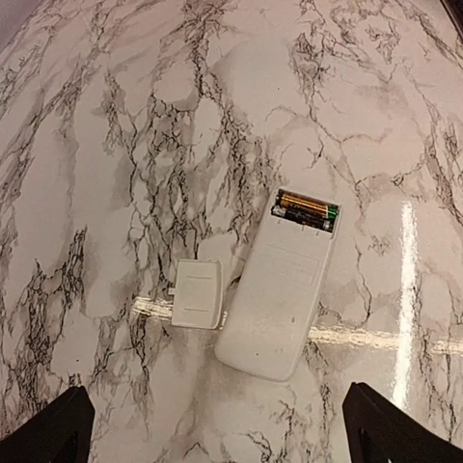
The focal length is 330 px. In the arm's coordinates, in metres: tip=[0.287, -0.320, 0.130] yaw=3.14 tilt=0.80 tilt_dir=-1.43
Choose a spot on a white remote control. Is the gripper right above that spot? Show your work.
White remote control: at (262, 338)
Going straight down, the gripper lands at: (247, 381)
Error right in the picture ≈ 0.013 m
Error up in the picture ≈ 0.029 m
Picture right, in the arm's axes = (cos(yaw), sin(yaw)) = (cos(3.14), sin(3.14)) = (-1.000, 0.002)
Picture up, in the arm's axes = (-sin(yaw), cos(yaw)) = (-0.002, -1.000)
Move = error right * picture right + error up * picture up = 0.013 * (-1.000, 0.002) + 0.029 * (-0.002, -1.000) = (-0.013, -0.029) m
Target = tip + move = (0.287, -0.320) + (-0.013, -0.029) = (0.274, -0.349) m
Distance to move = sqrt((-0.013)^2 + (-0.029)^2) = 0.032 m
Lined up (within 0.02 m)? 0.032 >= 0.02, so no
